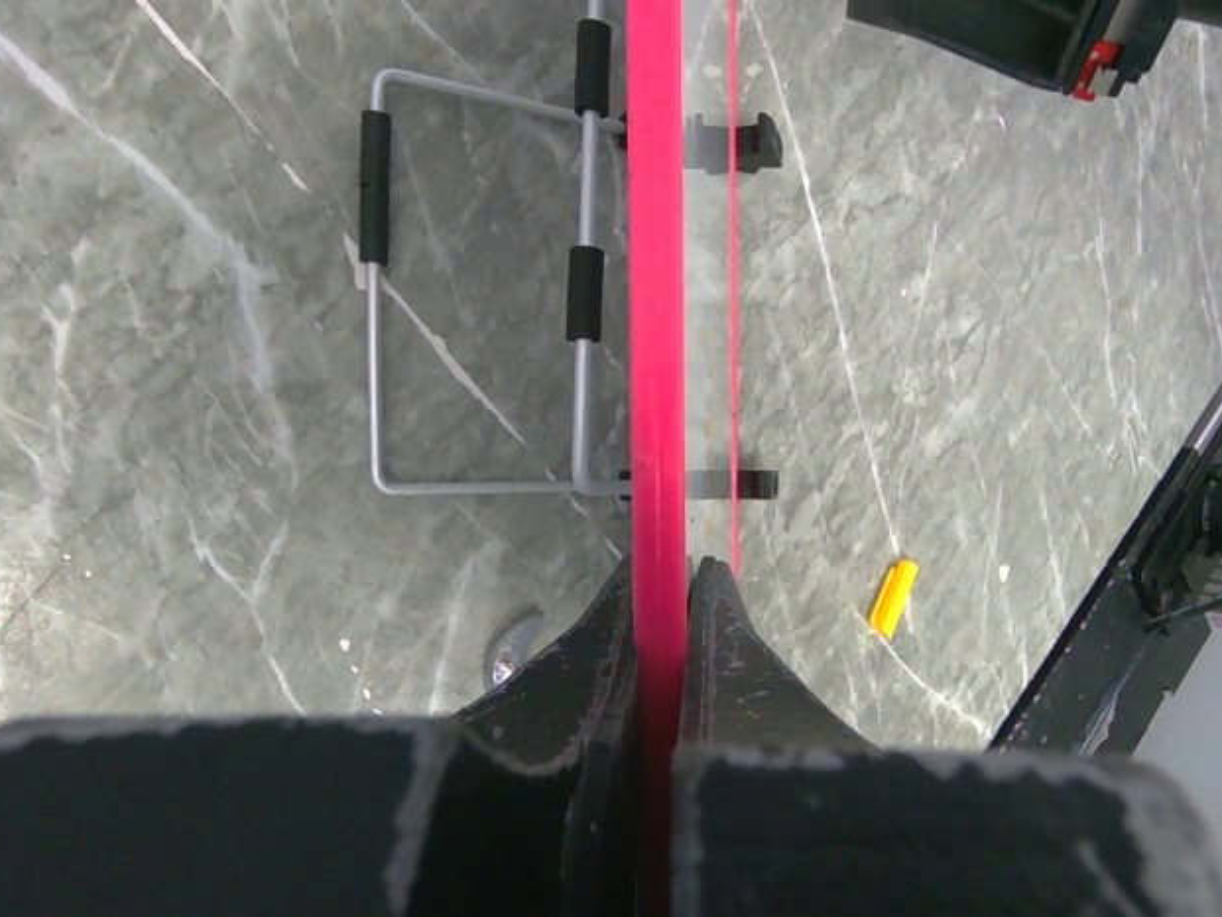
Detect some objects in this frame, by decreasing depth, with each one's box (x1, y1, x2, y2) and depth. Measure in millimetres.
1. yellow cylinder: [868, 559, 919, 640], 450 mm
2. gray metal wire stand: [360, 0, 630, 496], 345 mm

